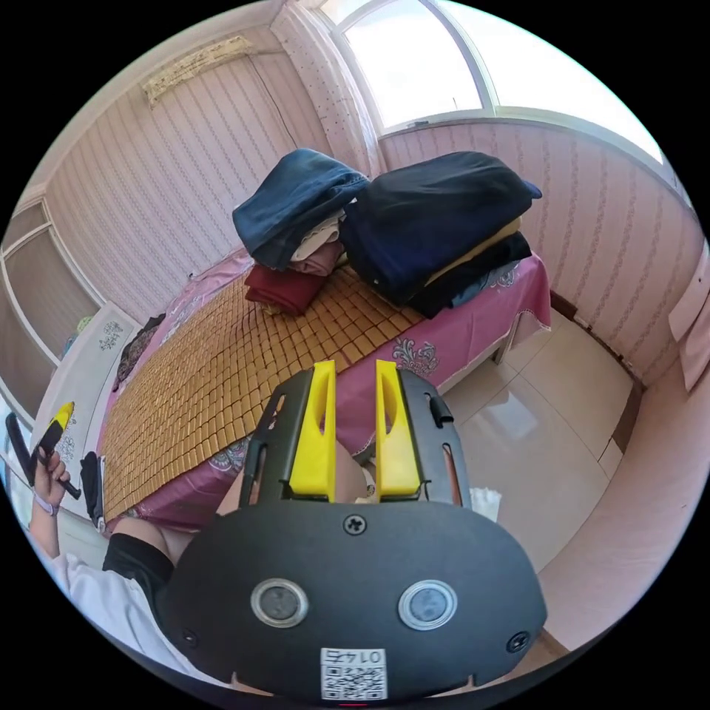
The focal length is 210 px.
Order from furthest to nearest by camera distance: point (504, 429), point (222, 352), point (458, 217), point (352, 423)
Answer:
point (504, 429)
point (222, 352)
point (352, 423)
point (458, 217)

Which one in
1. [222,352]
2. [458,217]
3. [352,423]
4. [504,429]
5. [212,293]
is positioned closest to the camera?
[458,217]

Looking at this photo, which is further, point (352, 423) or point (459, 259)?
point (352, 423)

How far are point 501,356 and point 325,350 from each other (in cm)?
81.9

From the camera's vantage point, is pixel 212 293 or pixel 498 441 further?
pixel 212 293

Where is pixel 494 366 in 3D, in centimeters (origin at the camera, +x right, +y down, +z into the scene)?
(64.6, 2.3, 85.2)

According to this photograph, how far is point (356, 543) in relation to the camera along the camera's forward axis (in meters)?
0.040

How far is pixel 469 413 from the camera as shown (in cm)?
77.8

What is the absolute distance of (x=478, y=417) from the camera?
754 millimetres

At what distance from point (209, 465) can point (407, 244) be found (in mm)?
586

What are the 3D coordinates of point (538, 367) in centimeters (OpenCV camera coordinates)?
(86.0, 3.0, 76.2)

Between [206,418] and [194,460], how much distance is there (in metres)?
0.107

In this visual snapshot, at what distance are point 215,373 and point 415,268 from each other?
1.834 ft

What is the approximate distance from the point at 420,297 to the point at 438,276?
0.162 ft

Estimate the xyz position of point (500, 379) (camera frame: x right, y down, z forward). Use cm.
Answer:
(65.0, 8.2, 80.9)

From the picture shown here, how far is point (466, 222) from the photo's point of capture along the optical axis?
26.1 cm

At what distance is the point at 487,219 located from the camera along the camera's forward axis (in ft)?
0.831

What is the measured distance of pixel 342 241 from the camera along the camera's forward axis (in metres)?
0.413

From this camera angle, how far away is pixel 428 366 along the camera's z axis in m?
0.436

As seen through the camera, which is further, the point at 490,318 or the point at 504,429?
the point at 504,429

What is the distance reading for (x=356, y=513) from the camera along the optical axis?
47mm

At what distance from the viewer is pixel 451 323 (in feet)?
1.270

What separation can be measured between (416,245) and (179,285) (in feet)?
8.534
